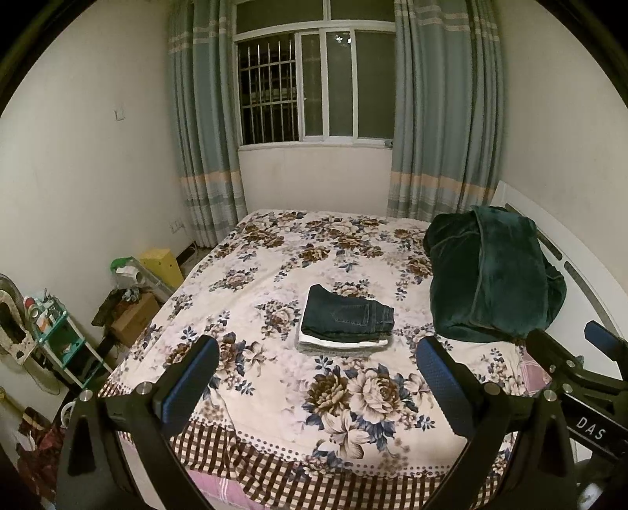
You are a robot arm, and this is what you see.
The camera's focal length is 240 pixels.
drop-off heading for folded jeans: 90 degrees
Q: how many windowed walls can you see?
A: Just one
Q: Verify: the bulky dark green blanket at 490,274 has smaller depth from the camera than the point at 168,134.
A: yes
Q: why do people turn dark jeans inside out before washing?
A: It helps cut down on fading and wear on the outer side of the fabric.
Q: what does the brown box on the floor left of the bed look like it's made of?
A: Cardboard
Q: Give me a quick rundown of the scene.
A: It's a bedroom with a flower-print bed filling most of the view, with a small stack of folded clothes in the middle and a bulky dark green bundle near the headboard. A window with curtains on both sides is at the back, and assorted items are piled along the left wall. Black gripper arms show at the bottom of the frame.
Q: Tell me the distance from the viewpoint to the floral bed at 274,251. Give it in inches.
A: 55.3 inches, roughly.
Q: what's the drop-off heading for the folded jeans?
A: The drop-off heading for the folded jeans is 90 degrees.
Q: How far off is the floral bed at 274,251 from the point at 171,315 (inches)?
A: Close to 27.2 inches.
